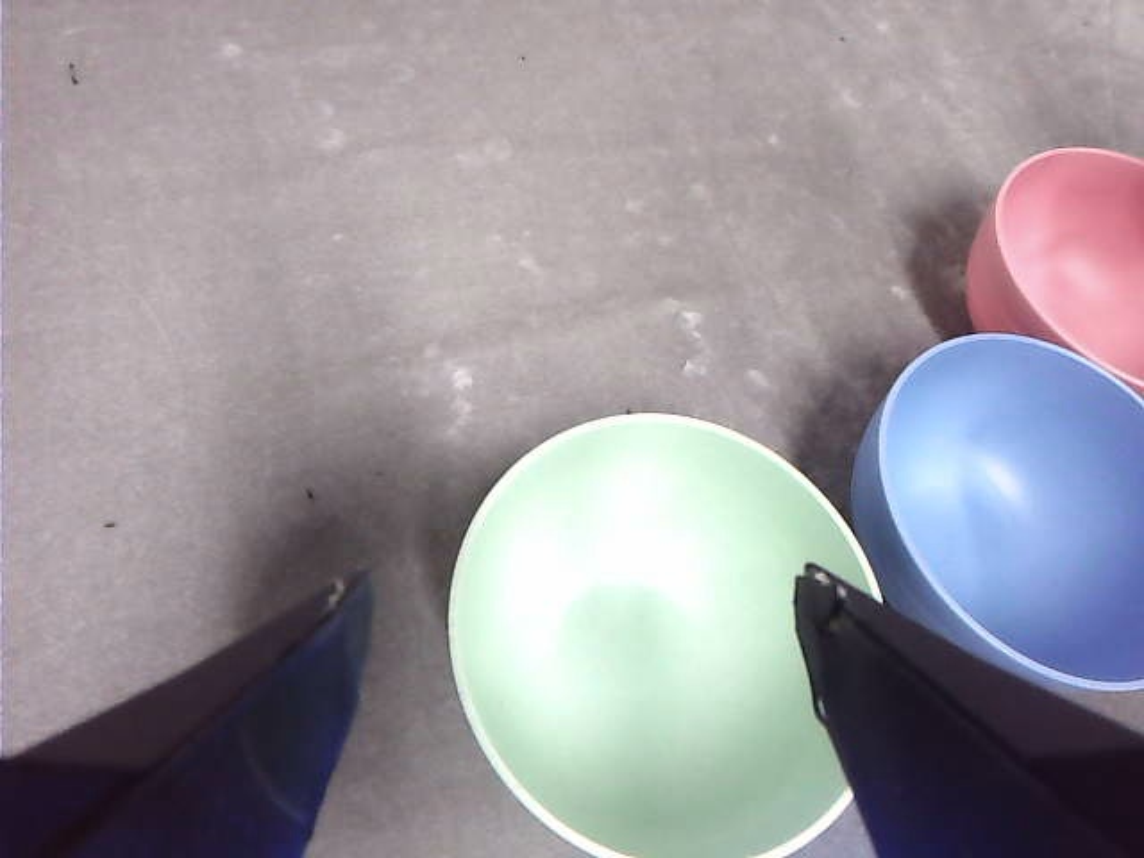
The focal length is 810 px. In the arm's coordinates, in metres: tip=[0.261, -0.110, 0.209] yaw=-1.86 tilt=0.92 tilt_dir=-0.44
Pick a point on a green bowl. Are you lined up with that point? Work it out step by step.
Green bowl: pixel (630, 669)
Spot straight below the gripper: (486, 781)
Offset right in the picture ~ 0.000 m
Offset up in the picture ~ -0.020 m (measured in the arm's xy plane; from this camera angle, the point appears above the landing spot)
Picture right, in the arm's axes = (cos(yaw), sin(yaw)) = (cos(-1.86), sin(-1.86)) = (-0.285, -0.958)
Picture up, in the arm's axes = (-sin(yaw), cos(yaw)) = (0.958, -0.285)
Move = offset right * picture right + offset up * picture up = 0.000 * (-0.285, -0.958) + (-0.020) * (0.958, -0.285) = (-0.019, 0.006) m
Target = tip + move = (0.261, -0.110) + (-0.019, 0.006) = (0.242, -0.104) m
Length of the move = sqrt((-0.019)**2 + 0.006**2) = 0.01992 m
Lined up (within 0.02 m)? 0.01992 < 0.02, so yes
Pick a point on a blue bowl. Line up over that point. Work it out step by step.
Blue bowl: pixel (998, 483)
Spot straight below the gripper: (486, 781)
Offset right in the picture ~ 0.236 m
Offset up in the picture ~ 0.135 m
Picture right, in the arm's axes = (cos(yaw), sin(yaw)) = (cos(-1.86), sin(-1.86)) = (-0.285, -0.958)
Picture up, in the arm's axes = (-sin(yaw), cos(yaw)) = (0.958, -0.285)
Move = offset right * picture right + offset up * picture up = 0.236 * (-0.285, -0.958) + 0.135 * (0.958, -0.285) = (0.062, -0.265) m
Target = tip + move = (0.261, -0.110) + (0.062, -0.265) = (0.323, -0.375) m
Length of the move = sqrt(0.062**2 + (-0.265)**2) = 0.272 m
Already lined up (within 0.02 m)? 0.272 >= 0.02, so no
